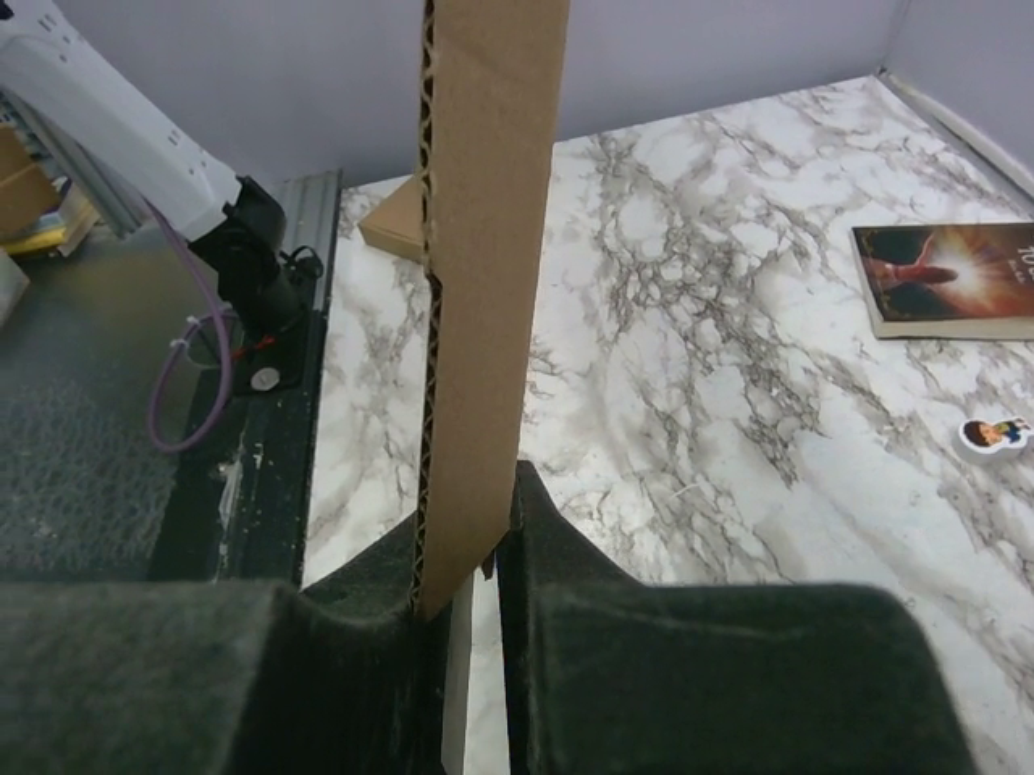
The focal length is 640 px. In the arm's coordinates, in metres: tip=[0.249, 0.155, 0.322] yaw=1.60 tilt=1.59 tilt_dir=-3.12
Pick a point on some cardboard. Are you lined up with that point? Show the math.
Cardboard: at (493, 52)
Where the gripper would land, going straight down: (578, 747)
Offset right in the picture ≈ 0.018 m (measured in the arm's xy plane; from this camera angle, the point appears left of the landing spot)
Offset up in the picture ≈ -0.015 m (measured in the arm's xy plane; from this camera angle, the point appears above the landing spot)
Picture right, in the arm's axes = (cos(yaw), sin(yaw)) = (cos(1.60), sin(1.60)) = (-0.029, 1.000)
Picture up, in the arm's axes = (-sin(yaw), cos(yaw)) = (-1.000, -0.029)
Move = offset right × picture right + offset up × picture up = 0.018 × (-0.029, 1.000) + (-0.015) × (-1.000, -0.029) = (0.014, 0.018) m
New position = tip + move = (0.249, 0.155) + (0.014, 0.018) = (0.263, 0.173) m
Distance to move = √(0.014² + 0.018²) = 0.023 m
Lined up (within 0.02 m)? 0.023 ≥ 0.02, so no
